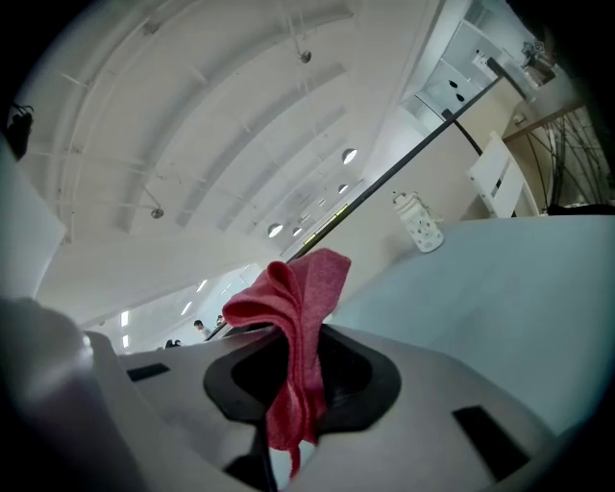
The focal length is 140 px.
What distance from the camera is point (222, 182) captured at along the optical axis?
2892 mm

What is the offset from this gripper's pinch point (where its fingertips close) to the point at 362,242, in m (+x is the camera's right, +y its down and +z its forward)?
(0.203, -0.084, 0.383)

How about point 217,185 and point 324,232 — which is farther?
point 217,185

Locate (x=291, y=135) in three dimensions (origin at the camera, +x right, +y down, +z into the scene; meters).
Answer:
(-0.396, -2.980, 3.154)

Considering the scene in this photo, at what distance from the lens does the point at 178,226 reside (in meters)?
2.78

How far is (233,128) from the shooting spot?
2061mm

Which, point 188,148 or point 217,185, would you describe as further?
point 217,185

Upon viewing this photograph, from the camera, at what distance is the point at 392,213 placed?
46.3 centimetres

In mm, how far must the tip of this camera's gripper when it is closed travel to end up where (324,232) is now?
438

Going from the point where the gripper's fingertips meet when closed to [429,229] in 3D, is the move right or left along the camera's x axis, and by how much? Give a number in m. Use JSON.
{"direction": "right", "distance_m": 0.335}

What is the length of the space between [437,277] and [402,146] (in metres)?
4.60

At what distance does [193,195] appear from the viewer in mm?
2577

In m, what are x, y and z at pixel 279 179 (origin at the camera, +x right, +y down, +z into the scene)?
(-0.849, -2.204, 4.115)

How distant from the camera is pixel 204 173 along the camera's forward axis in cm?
240.1

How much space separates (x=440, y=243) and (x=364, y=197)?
290 millimetres

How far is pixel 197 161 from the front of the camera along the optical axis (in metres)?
2.08

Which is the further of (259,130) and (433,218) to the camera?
(259,130)

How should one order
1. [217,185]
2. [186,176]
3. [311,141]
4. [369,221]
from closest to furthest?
[369,221] < [186,176] < [217,185] < [311,141]

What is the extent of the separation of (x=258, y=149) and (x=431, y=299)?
3.87m

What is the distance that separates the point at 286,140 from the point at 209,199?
2.44 m

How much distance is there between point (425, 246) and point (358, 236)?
21.4 cm

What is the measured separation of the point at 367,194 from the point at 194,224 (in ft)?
13.48

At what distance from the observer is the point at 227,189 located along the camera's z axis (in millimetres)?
3181

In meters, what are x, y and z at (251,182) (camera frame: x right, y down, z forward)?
(-1.518, -1.892, 3.595)

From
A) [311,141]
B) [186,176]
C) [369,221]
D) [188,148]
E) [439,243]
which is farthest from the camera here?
[311,141]

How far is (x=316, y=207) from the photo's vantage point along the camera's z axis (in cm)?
618.4
